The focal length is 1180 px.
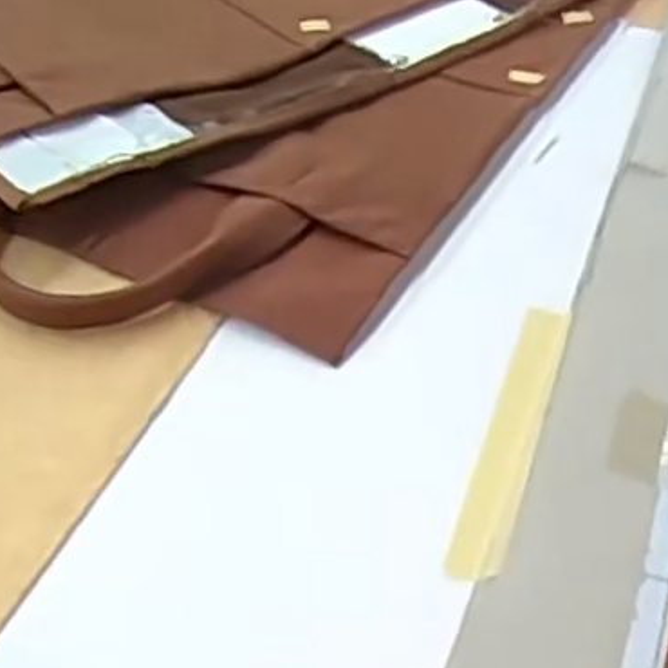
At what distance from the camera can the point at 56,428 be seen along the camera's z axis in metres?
0.409

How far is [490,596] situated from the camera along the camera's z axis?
0.366 meters

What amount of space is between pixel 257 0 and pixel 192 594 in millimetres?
365

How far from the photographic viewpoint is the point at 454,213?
0.497 metres

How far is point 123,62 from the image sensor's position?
1.780 feet

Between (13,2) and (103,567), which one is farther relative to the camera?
(13,2)

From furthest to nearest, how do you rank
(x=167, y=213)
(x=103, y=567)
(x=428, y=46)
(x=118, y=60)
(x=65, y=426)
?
(x=428, y=46)
(x=118, y=60)
(x=167, y=213)
(x=65, y=426)
(x=103, y=567)

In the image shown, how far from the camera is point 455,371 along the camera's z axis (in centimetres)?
44.4

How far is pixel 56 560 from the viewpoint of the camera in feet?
1.184

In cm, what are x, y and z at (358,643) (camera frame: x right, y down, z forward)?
(0.7, 9.3, 35.9)

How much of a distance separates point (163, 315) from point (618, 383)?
169mm

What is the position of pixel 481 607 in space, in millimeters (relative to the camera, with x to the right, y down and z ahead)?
(44, 82, 364)

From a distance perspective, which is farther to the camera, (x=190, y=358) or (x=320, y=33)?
(x=320, y=33)

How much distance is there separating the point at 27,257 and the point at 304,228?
11.5cm

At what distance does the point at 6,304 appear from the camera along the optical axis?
0.444m

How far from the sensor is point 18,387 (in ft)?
1.381

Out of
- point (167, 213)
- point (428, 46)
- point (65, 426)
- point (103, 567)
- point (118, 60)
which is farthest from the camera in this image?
point (428, 46)

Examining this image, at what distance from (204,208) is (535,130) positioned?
169 mm

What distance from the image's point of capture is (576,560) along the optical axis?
37.8 cm

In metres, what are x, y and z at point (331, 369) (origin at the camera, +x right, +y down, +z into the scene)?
(-0.001, 0.013, 0.433)

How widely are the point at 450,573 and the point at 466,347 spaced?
0.109 metres

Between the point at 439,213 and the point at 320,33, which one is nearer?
the point at 439,213

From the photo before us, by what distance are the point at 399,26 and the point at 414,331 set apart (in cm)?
22.7
